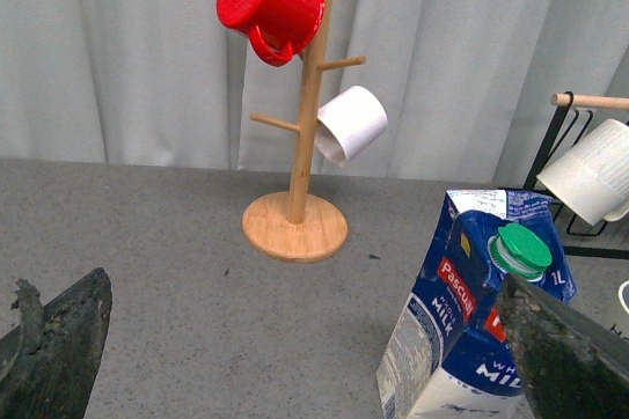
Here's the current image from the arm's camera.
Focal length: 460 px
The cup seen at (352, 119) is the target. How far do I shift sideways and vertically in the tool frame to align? Right: 9.2 cm and down: 10.5 cm.
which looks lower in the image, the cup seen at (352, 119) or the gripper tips The gripper tips.
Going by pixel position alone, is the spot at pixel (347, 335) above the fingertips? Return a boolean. False.
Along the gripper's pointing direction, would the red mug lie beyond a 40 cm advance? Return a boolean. False
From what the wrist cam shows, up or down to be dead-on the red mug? Up.
